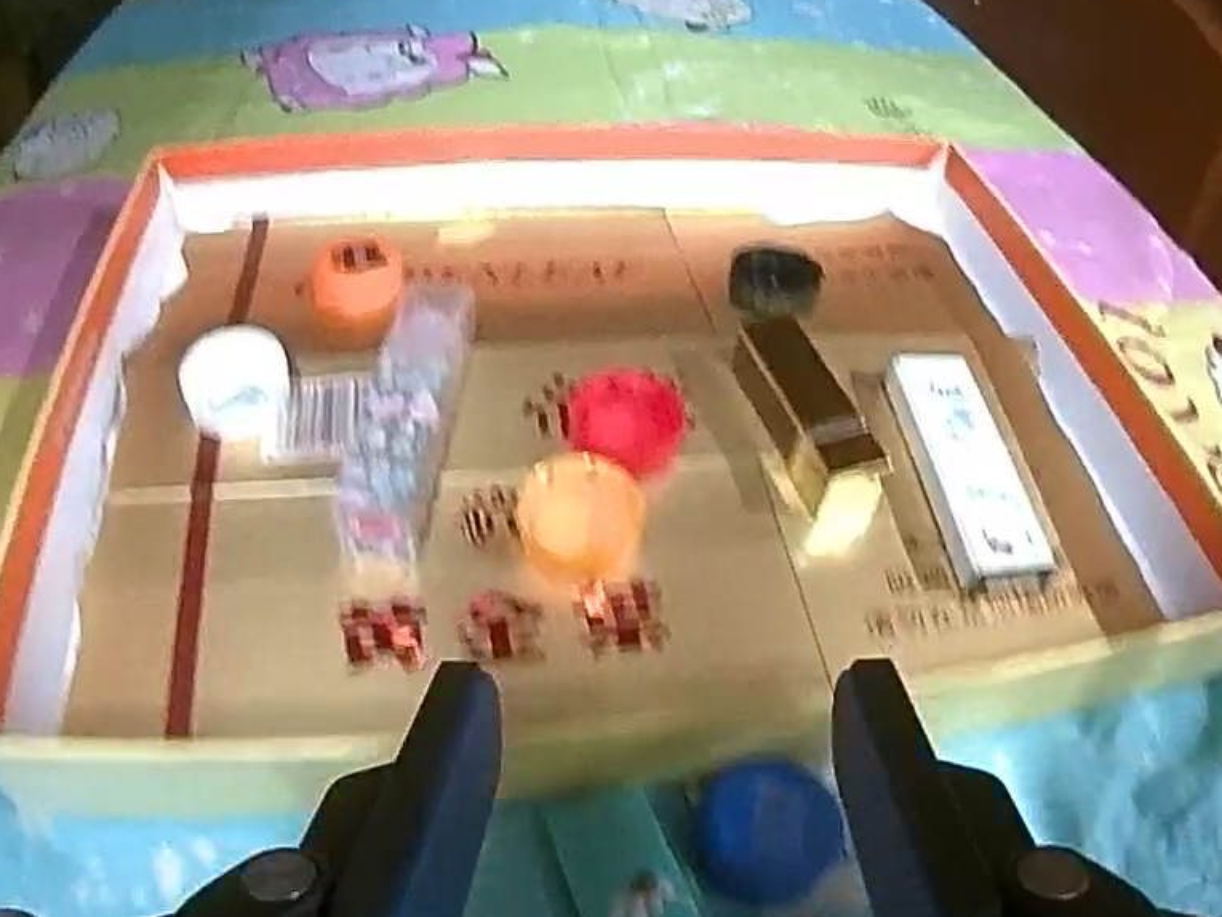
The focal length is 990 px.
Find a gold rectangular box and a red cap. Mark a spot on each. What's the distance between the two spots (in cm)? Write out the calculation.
Gold rectangular box: at (810, 436), depth: about 25.3 cm
Red cap: at (626, 415), depth: about 26.1 cm
Gap across the image: about 4.8 cm
Depth gap = 26.1 - 25.3 = 0.8 cm
Total distance = sqrt(gap across the image^2 + depth gap^2) = sqrt(4.8^2 + 0.8^2) = 4.9 cm
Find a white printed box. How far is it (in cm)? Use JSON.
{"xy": [970, 476], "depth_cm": 25.9}
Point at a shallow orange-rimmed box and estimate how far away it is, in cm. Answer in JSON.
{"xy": [79, 436], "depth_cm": 22.6}
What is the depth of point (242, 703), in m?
0.198
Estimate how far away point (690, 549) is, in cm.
24.5
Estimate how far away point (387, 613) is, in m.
0.220
